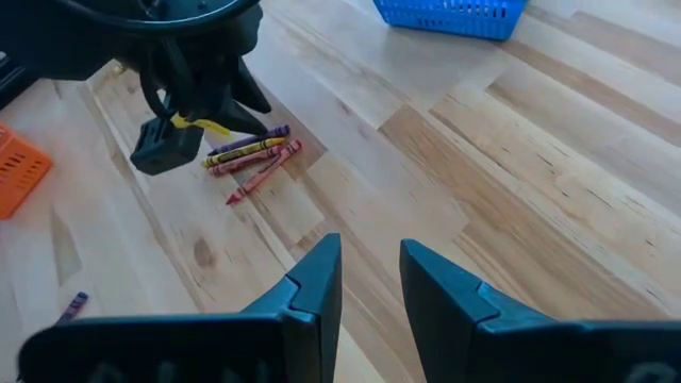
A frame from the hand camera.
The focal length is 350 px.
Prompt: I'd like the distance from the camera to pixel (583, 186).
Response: approximately 25.4 centimeters

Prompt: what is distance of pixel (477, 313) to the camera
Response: approximately 6.3 centimeters

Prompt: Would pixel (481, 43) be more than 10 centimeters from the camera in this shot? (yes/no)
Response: yes

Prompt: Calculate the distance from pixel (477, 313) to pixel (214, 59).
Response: approximately 26.0 centimeters

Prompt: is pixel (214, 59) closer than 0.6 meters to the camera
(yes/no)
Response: yes

